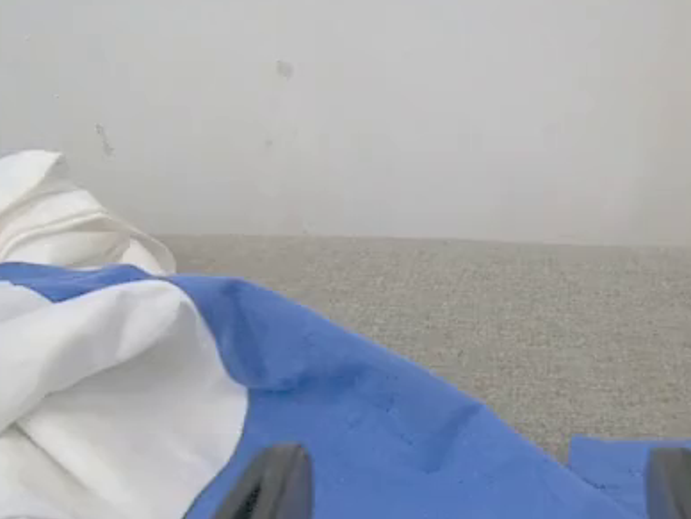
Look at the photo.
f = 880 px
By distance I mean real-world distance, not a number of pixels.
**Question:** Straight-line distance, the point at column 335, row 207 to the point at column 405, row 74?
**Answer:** ~10.4 cm

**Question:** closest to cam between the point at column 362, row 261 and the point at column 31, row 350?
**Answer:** The point at column 31, row 350, I think.

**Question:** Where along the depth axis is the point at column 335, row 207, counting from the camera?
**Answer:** About 59.3 cm.

